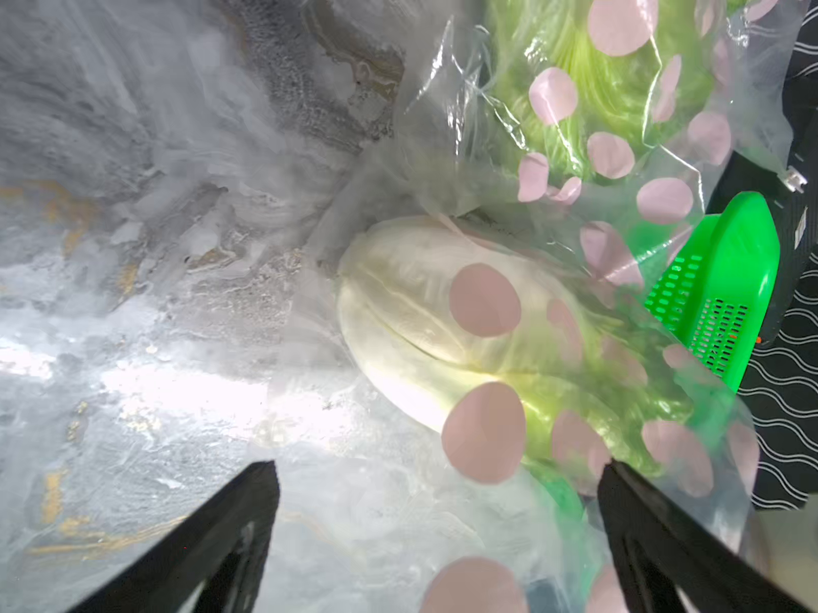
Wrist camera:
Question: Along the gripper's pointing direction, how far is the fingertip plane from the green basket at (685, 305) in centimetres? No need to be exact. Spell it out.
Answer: Nineteen centimetres.

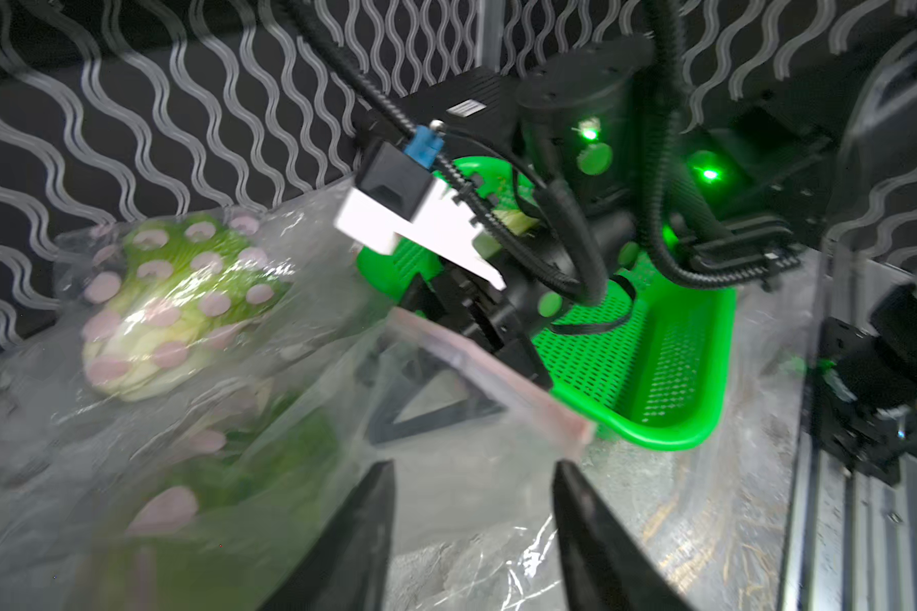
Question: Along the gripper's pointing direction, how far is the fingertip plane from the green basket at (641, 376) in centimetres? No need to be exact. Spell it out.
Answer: Twenty-five centimetres.

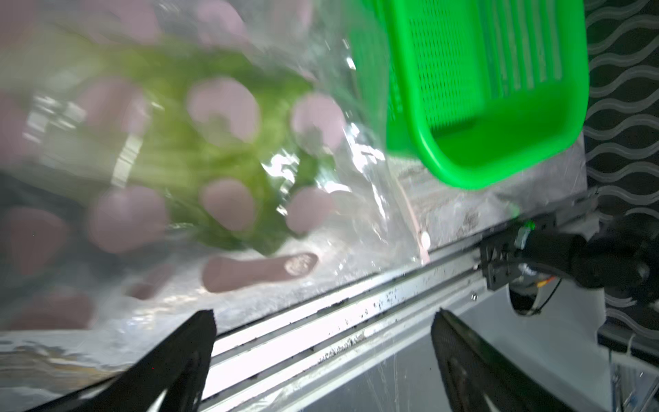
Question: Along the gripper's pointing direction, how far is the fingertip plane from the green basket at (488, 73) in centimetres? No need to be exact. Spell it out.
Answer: Twenty-nine centimetres.

